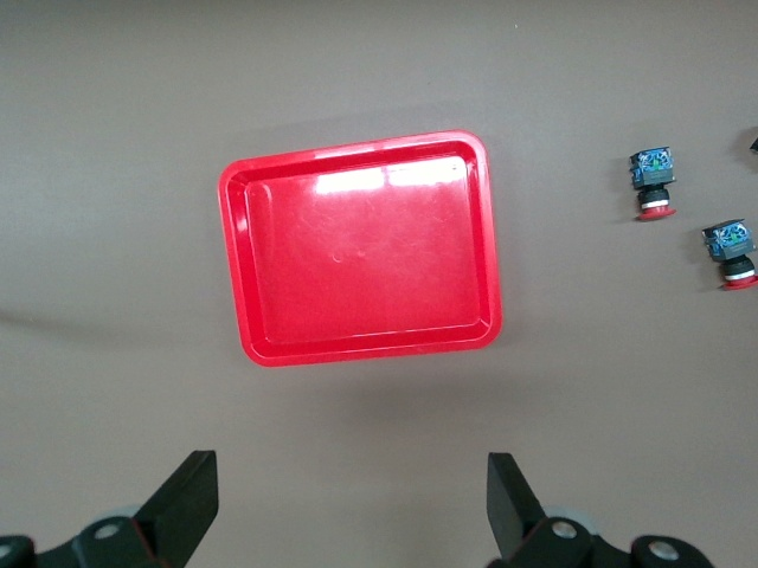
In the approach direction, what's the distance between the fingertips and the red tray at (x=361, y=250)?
Estimated 0.435 m.

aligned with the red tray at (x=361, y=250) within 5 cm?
no

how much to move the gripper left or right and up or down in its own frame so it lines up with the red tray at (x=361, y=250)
Go 0.017 m left and 0.074 m up.

